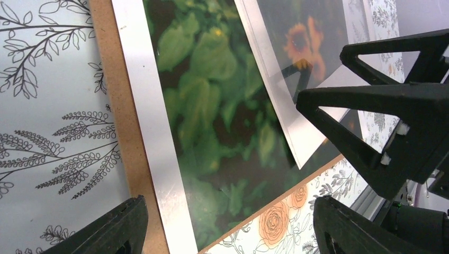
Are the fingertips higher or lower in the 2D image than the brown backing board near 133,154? lower
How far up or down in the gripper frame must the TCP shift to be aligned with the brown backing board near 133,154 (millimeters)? up 11 millimeters
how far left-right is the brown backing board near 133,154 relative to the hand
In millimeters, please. left 47 millimeters
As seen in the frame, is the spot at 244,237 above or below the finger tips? below
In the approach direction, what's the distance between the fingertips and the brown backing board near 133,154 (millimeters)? 23 millimeters
